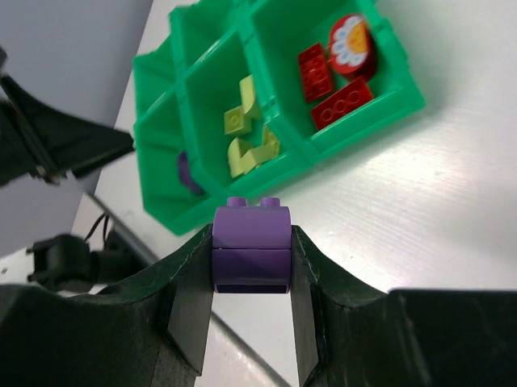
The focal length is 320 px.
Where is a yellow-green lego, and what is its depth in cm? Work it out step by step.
Pixel: (237, 124)
Edge pixels: (235, 108), (239, 135)
Span in the image = sqrt((239 - 235)**2 + (135 - 108)**2) = 27 px
Real span ~ 3.7 cm
Distance = focal length * real span / span in the image = 320 * 3.7 / 27 = 43.9 cm
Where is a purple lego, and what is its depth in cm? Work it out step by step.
Pixel: (250, 235)
Edge pixels: (250, 292), (252, 206)
Span in the image = sqrt((252 - 250)**2 + (292 - 206)**2) = 86 px
Real span ~ 3.7 cm
Distance = focal length * real span / span in the image = 320 * 3.7 / 86 = 13.8 cm
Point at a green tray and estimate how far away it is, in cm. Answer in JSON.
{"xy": [221, 40], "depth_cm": 36.9}
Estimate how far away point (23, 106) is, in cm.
28.5
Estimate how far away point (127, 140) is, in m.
0.333
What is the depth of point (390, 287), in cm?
29.0
